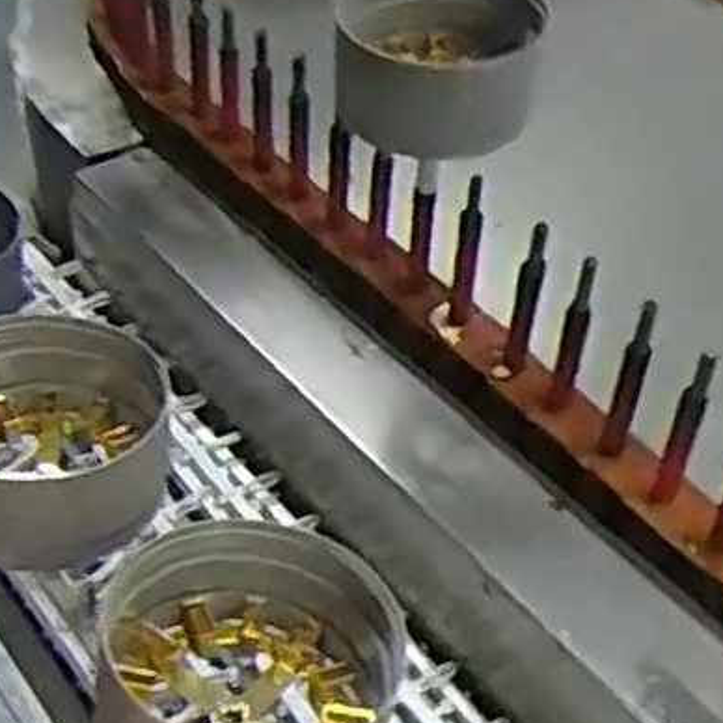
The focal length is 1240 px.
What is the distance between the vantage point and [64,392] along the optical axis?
0.720m

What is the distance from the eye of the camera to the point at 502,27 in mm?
883

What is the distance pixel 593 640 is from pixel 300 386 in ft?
1.055

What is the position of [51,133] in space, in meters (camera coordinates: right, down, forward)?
(-0.292, -0.214, 1.169)

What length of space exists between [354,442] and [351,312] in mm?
106

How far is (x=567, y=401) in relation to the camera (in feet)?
2.870

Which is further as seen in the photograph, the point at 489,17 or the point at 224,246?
the point at 224,246

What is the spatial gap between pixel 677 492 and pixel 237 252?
0.454 m

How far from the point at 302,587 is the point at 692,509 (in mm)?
315

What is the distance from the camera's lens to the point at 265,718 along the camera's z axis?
23.00 inches

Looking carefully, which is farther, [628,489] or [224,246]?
[224,246]

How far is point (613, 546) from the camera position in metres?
0.839

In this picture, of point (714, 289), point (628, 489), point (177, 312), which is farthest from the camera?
point (714, 289)

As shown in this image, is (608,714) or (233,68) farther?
(233,68)

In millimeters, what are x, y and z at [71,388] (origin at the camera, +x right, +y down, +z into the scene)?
(-170, 16, 722)

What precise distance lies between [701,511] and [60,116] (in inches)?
28.04

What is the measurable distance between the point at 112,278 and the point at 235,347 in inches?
7.74

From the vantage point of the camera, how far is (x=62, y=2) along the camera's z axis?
1.250m

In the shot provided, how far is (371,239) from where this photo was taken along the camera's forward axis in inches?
39.55

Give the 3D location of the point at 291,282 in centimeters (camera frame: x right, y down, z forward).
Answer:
(-6.0, -6.7, 106.2)

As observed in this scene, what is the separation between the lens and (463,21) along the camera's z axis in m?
0.876

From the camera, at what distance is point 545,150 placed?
1530mm

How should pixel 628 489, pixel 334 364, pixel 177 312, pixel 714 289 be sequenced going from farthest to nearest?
pixel 714 289, pixel 177 312, pixel 334 364, pixel 628 489
